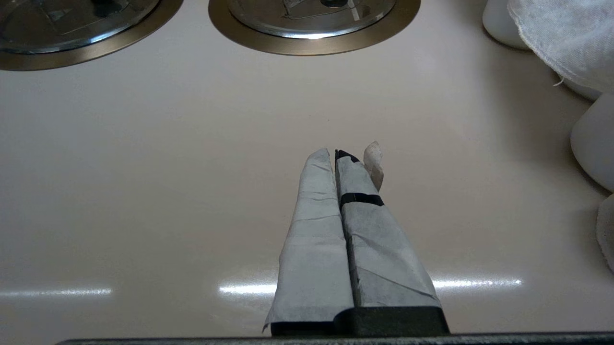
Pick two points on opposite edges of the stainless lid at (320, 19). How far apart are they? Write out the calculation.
True size ≈ 19.2 cm
Edge pixels: (238, 19), (380, 19)
Apparent size = 380 − 238 = 142 px
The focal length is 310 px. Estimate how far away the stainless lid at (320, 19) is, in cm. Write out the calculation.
Depth = focal length × true size / apparent size = 310 × 19.2 / 142 = 41.9 cm
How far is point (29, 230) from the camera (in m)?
0.25
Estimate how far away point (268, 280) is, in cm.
22.1
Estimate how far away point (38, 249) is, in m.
0.24
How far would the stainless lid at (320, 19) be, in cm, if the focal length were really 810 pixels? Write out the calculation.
Depth = focal length × true size / apparent size = 810 × 19.2 / 142 = 109.5 cm
